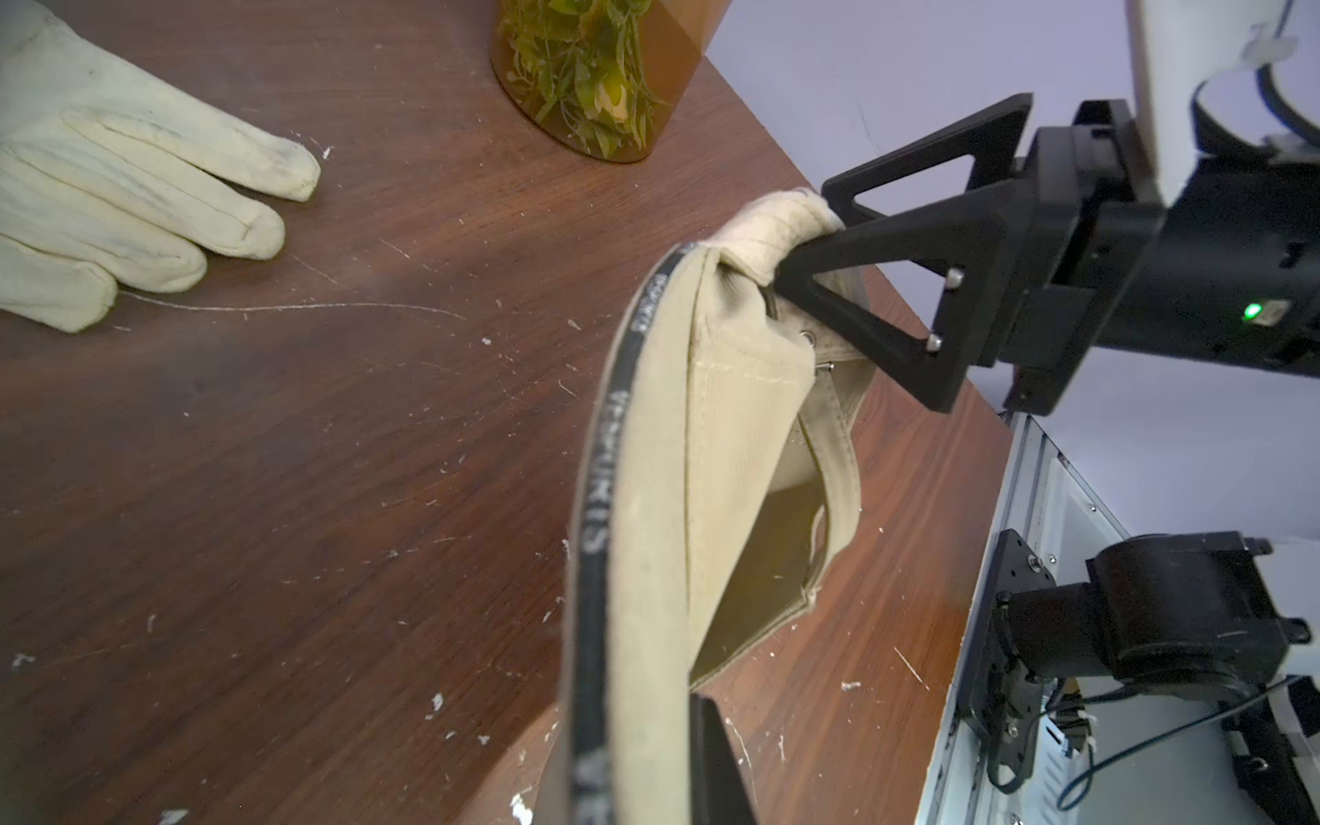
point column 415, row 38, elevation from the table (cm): 0.0
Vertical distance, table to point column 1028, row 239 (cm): 20.3
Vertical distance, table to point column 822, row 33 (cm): 8.5
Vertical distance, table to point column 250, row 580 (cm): 0.0
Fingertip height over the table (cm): 14.1
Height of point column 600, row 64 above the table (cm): 5.8
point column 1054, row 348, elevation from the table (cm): 19.0
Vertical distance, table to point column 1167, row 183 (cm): 22.7
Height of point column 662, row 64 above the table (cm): 7.6
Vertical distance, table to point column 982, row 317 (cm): 18.3
